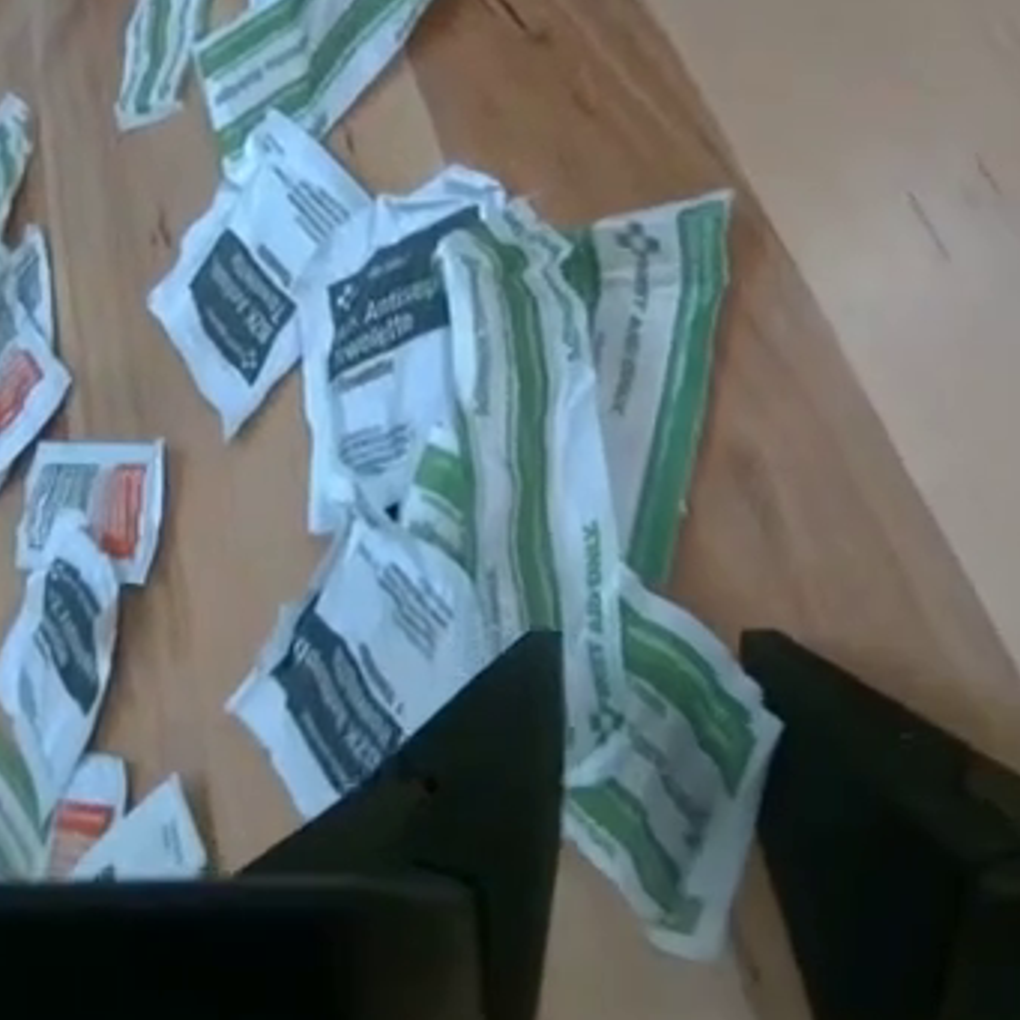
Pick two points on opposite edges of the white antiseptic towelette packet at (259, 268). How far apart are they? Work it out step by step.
True size: about 5.5 cm
Opposite edges: (191, 374), (331, 158)
Apparent size = sqrt((331 - 191)^2 + (374 - 158)^2) = 257 px
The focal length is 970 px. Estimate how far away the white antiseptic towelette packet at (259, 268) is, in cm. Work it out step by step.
Depth = focal length * true size / apparent size = 970 * 5.5 / 257 = 20.8 cm
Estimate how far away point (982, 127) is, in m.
0.112
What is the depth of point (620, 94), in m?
0.147
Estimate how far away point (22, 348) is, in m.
0.261
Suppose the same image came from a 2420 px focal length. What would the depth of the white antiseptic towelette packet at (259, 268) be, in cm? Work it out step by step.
Depth = focal length * true size / apparent size = 2420 * 5.5 / 257 = 51.8 cm
